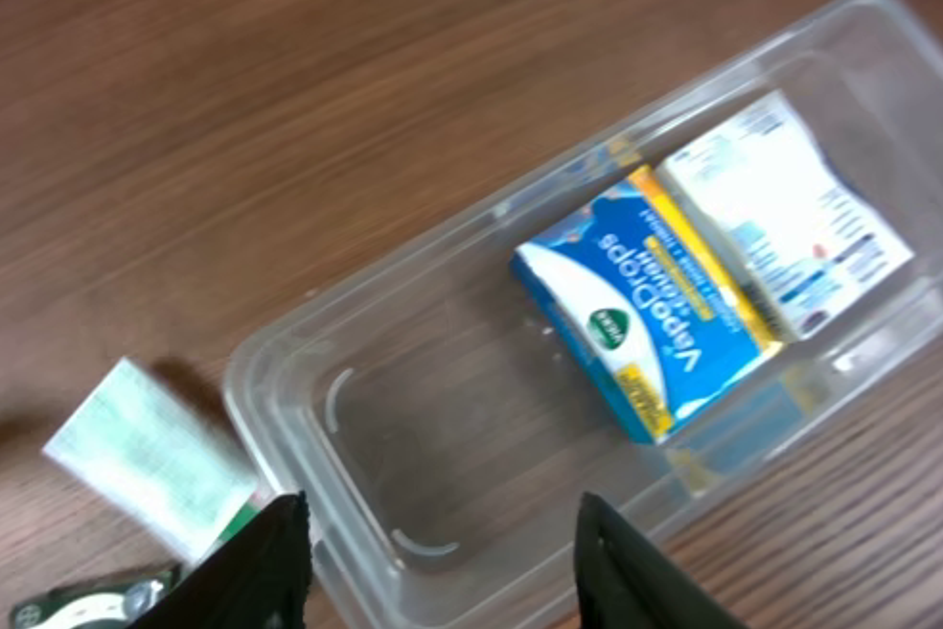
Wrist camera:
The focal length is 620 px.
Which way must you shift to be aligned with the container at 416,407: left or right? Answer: For the container at 416,407, it's left.
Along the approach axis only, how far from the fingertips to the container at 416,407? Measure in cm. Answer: 18.5 centimetres.
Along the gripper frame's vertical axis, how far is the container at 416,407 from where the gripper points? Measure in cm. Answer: Go 11.0 centimetres down.
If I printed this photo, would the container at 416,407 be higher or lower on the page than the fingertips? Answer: The container at 416,407 is higher in the photo.
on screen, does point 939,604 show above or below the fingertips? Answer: In the image, point 939,604 is below the fingertips.
